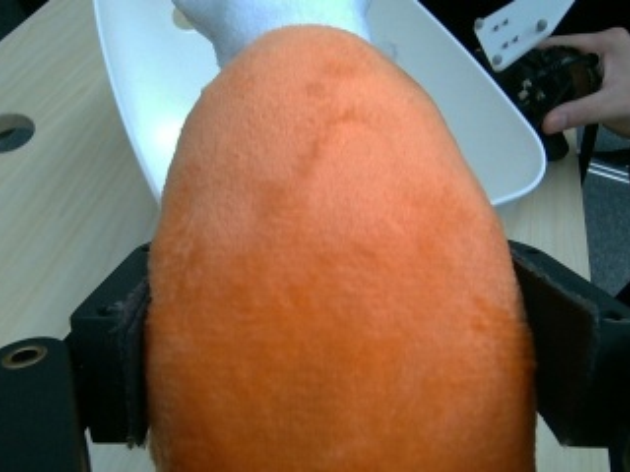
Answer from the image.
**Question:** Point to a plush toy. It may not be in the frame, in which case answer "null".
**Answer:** x=331, y=276

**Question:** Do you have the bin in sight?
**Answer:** yes

